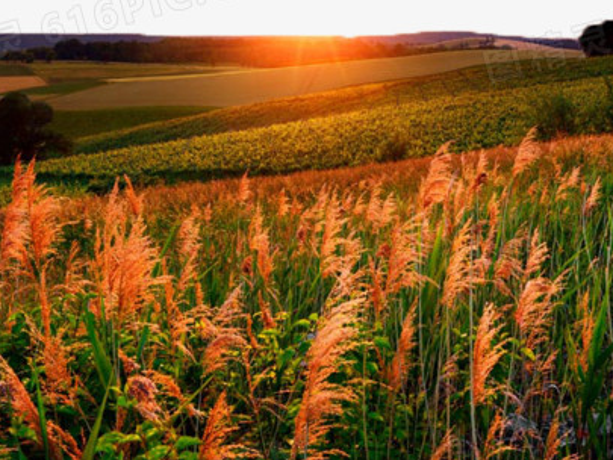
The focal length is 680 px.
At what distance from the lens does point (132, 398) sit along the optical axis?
2557mm

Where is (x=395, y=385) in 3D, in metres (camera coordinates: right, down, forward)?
(0.37, 0.62, 2.80)

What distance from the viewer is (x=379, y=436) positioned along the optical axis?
302cm

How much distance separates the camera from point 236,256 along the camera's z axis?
5.87 metres

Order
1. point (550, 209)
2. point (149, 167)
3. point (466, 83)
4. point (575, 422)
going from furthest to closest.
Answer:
point (466, 83) → point (149, 167) → point (550, 209) → point (575, 422)

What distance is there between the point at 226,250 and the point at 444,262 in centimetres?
274

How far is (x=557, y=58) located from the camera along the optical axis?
72492 mm

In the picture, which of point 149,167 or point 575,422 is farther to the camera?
point 149,167

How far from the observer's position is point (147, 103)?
7693cm

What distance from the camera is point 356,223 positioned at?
750 centimetres

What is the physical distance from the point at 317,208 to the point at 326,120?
157 ft

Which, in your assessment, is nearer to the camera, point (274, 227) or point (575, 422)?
point (575, 422)

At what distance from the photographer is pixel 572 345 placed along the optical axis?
9.98 feet

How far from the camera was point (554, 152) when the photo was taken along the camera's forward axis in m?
10.8

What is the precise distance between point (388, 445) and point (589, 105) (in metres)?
39.2

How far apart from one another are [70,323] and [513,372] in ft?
7.56

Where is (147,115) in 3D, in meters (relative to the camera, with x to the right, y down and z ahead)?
(-16.12, -11.97, 73.65)

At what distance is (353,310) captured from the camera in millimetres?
3376

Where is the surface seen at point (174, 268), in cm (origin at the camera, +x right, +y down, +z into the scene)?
(-107, 31, 605)

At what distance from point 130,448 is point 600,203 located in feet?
15.8

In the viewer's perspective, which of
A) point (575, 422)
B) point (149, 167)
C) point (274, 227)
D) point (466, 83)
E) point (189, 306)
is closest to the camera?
point (575, 422)

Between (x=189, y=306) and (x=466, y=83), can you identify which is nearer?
(x=189, y=306)

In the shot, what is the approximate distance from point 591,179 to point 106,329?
5.70m
